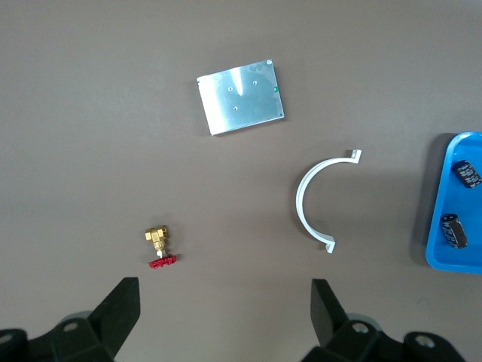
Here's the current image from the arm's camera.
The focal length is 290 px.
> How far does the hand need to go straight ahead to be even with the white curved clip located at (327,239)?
0.378 m in the pointing direction.
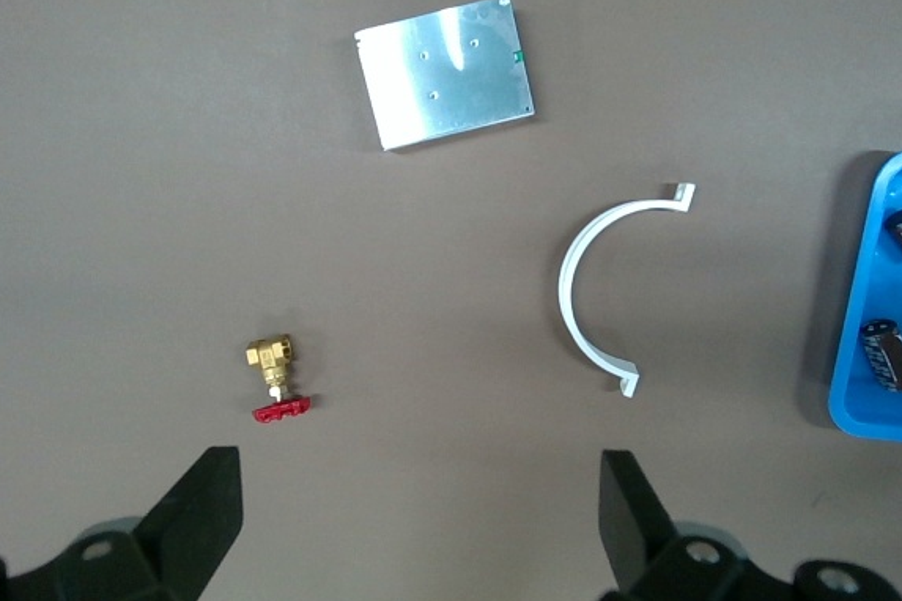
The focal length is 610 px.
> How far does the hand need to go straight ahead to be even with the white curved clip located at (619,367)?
0.381 m in the pointing direction.
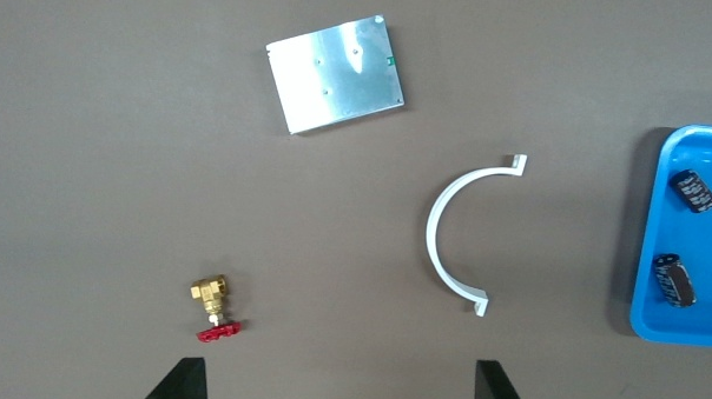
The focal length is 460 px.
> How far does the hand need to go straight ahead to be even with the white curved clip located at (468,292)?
0.379 m in the pointing direction.
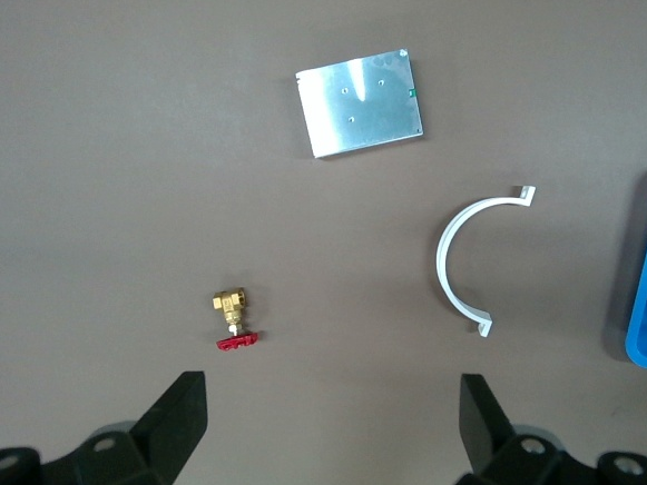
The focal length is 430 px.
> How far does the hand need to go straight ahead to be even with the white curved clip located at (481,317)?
0.380 m in the pointing direction.
